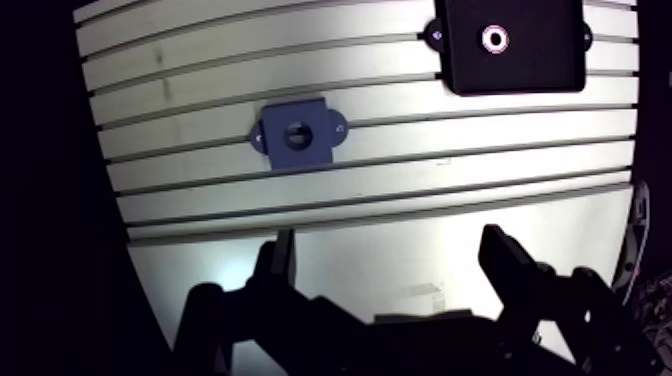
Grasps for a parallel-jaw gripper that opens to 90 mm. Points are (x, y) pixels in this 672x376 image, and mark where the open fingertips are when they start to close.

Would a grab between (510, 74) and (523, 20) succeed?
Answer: No

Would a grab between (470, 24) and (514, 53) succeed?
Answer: Yes

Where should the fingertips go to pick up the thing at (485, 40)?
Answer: [[491, 16], [493, 61]]

